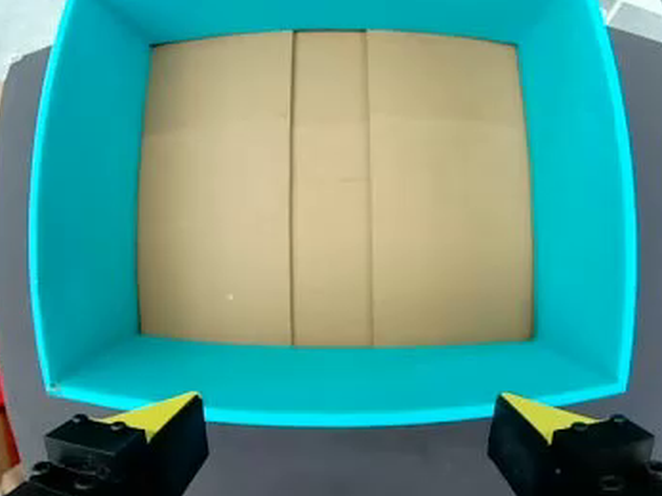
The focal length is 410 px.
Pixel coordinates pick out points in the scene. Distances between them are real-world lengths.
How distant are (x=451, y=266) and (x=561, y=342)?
4.46 inches

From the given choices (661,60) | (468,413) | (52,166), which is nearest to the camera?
(468,413)

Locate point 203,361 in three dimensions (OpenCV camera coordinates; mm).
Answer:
(-96, 84, 283)

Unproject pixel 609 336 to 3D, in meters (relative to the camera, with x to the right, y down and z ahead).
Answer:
(0.174, 0.056, 0.206)

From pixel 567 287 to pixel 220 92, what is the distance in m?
0.332

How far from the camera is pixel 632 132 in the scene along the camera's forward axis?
325mm

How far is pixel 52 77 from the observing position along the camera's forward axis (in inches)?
8.09

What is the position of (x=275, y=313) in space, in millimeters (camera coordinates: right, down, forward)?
(-47, 55, 334)

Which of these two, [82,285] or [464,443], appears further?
[464,443]

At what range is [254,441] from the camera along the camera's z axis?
0.341 metres

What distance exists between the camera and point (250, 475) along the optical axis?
34.2 cm

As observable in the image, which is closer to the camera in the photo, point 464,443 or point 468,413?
point 468,413

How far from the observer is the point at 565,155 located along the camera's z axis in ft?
0.856

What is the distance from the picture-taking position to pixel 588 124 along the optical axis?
224mm

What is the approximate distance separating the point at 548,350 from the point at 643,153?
0.243 m

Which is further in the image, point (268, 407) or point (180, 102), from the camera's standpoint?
point (180, 102)

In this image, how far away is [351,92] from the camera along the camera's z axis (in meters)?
0.331

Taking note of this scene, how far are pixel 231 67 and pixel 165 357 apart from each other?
254mm

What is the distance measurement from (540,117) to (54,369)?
414mm

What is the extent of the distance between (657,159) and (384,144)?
1.005ft

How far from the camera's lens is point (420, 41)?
0.327 m

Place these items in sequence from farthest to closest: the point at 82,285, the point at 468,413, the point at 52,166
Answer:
the point at 82,285, the point at 52,166, the point at 468,413

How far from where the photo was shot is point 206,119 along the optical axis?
33.5 centimetres
